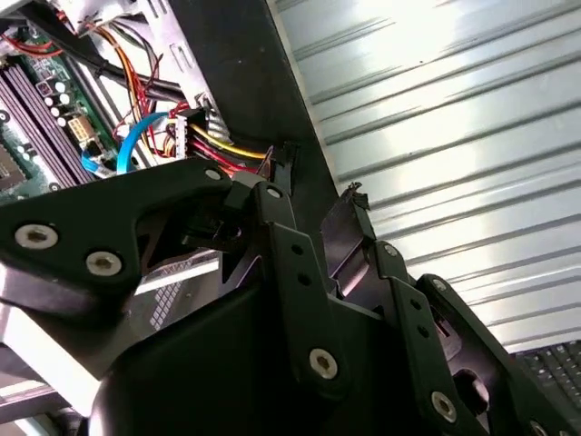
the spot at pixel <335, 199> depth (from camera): 0.176 m
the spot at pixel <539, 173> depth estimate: 0.341 m
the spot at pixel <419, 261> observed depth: 0.394 m
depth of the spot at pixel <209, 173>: 0.109 m
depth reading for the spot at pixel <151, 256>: 0.096 m
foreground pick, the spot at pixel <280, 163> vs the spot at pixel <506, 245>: the spot at pixel <280, 163>
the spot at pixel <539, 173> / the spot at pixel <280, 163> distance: 0.311 m
